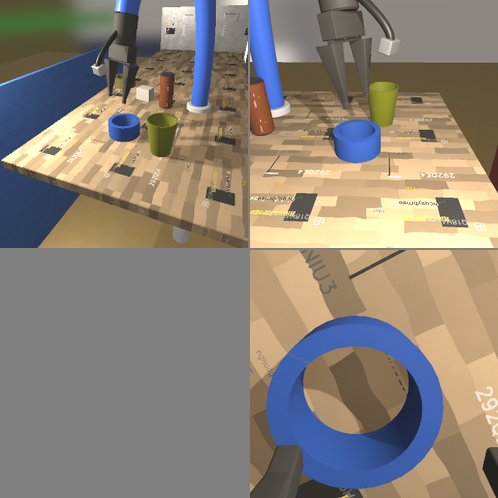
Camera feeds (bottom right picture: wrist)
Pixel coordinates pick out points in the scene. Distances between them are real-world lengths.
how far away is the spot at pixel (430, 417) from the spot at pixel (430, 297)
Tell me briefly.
Estimated: 8.2 cm.
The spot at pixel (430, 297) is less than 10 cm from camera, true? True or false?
false
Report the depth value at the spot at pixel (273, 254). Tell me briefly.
Maybe 19.2 cm.
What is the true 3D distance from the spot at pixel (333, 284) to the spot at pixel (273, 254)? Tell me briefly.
~4.2 cm
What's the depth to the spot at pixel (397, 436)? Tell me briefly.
It's about 20.2 cm away.
